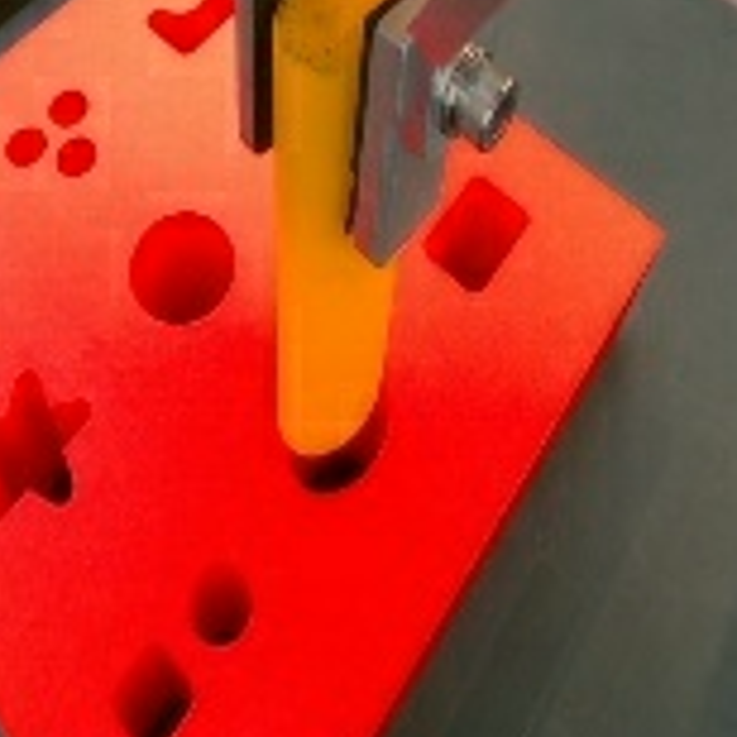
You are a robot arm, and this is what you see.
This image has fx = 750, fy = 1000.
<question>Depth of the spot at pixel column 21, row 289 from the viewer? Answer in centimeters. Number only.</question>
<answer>23.7</answer>
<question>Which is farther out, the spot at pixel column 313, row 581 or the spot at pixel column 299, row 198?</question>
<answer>spot at pixel column 313, row 581</answer>
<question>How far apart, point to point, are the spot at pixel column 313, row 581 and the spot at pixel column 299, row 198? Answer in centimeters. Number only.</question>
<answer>9.8</answer>
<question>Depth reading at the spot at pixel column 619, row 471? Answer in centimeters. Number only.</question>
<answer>28.8</answer>
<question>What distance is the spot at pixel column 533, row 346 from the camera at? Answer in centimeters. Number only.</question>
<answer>24.7</answer>
